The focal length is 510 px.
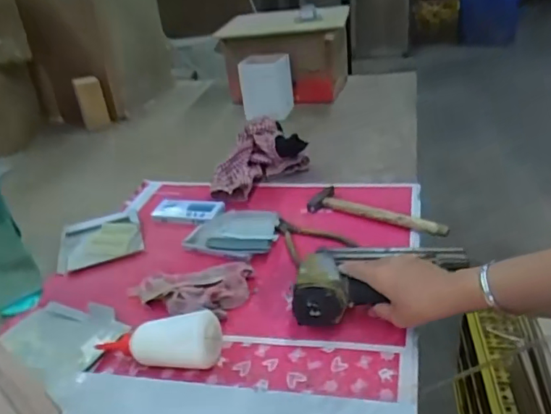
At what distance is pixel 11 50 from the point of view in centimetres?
136.2

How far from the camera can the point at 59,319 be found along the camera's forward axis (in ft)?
2.399

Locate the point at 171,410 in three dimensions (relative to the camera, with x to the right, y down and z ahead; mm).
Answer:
(-109, 213, 542)

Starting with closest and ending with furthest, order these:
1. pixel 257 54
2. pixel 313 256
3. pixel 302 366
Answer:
pixel 302 366 < pixel 313 256 < pixel 257 54

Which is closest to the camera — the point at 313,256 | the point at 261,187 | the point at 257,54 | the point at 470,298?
the point at 470,298

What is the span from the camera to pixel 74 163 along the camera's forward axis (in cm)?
137.7

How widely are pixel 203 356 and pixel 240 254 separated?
8.79 inches

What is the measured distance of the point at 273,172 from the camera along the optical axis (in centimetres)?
104.1

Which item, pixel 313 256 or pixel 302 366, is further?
pixel 313 256

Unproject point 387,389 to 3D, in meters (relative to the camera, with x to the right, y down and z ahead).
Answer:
(0.120, 0.196, 0.542)

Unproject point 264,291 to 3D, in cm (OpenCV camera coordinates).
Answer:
(-1.5, 12.0, 73.1)

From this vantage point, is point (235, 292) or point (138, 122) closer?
point (235, 292)

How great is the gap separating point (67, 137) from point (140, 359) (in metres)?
0.927

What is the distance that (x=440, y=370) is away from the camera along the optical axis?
1.320 m

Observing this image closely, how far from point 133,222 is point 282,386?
0.473 meters

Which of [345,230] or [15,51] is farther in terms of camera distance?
[15,51]

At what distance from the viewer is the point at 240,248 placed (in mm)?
811

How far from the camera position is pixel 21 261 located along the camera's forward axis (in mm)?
768

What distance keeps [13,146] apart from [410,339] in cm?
117.3

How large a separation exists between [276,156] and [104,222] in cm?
34.8

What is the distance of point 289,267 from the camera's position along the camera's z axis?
77.2cm

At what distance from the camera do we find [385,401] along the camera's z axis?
0.526 metres

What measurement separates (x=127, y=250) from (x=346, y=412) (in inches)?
18.72
